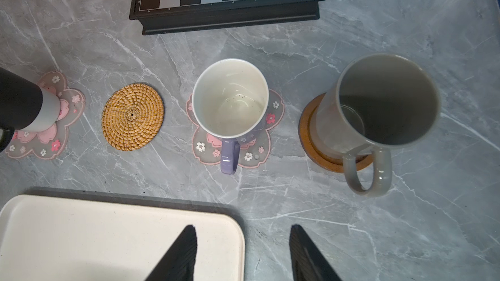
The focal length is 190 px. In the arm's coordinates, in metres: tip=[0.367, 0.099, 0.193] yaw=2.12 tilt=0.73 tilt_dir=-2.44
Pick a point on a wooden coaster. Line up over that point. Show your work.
Wooden coaster: pixel (329, 163)
Where the gripper would land: (257, 198)
Error right in the picture ≈ 0.098 m
Error up in the picture ≈ 0.043 m
Picture right, in the arm's axes = (cos(yaw), sin(yaw)) = (cos(2.12), sin(2.12)) = (-0.522, 0.853)
Picture up, in the arm's axes = (-sin(yaw), cos(yaw)) = (-0.853, -0.522)
Move = error right · picture right + error up · picture up = 0.098 · (-0.522, 0.853) + 0.043 · (-0.853, -0.522) = (-0.088, 0.061) m
Goal = tip + move = (0.367, 0.099) + (-0.088, 0.061) = (0.279, 0.160) m
Length of the move = √((-0.088)² + 0.061²) = 0.107 m
Lined up before the move (within 0.02 m)? 0.107 ≥ 0.02, so no
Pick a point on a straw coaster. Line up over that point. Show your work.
Straw coaster: pixel (132, 116)
Where the gripper would land: (257, 198)
Error right in the picture ≈ -0.200 m
Error up in the picture ≈ 0.119 m
Picture right, in the arm's axes = (cos(yaw), sin(yaw)) = (cos(2.12), sin(2.12)) = (-0.522, 0.853)
Picture up, in the arm's axes = (-sin(yaw), cos(yaw)) = (-0.853, -0.522)
Move = error right · picture right + error up · picture up = -0.200 · (-0.522, 0.853) + 0.119 · (-0.853, -0.522) = (0.003, -0.233) m
Goal = tip + move = (0.367, 0.099) + (0.003, -0.233) = (0.370, -0.134) m
Length of the move = √(0.003² + (-0.233)²) = 0.233 m
Lined up before the move (within 0.02 m)? 0.233 ≥ 0.02, so no
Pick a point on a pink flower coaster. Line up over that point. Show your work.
Pink flower coaster: pixel (47, 144)
Where the gripper would land: (257, 198)
Error right in the picture ≈ -0.352 m
Error up in the picture ≈ 0.078 m
Picture right, in the arm's axes = (cos(yaw), sin(yaw)) = (cos(2.12), sin(2.12)) = (-0.522, 0.853)
Picture up, in the arm's axes = (-sin(yaw), cos(yaw)) = (-0.853, -0.522)
Move = error right · picture right + error up · picture up = -0.352 · (-0.522, 0.853) + 0.078 · (-0.853, -0.522) = (0.117, -0.341) m
Goal = tip + move = (0.367, 0.099) + (0.117, -0.341) = (0.484, -0.242) m
Length of the move = √(0.117² + (-0.341)²) = 0.361 m
Lined up before the move (within 0.02 m)? 0.361 ≥ 0.02, so no
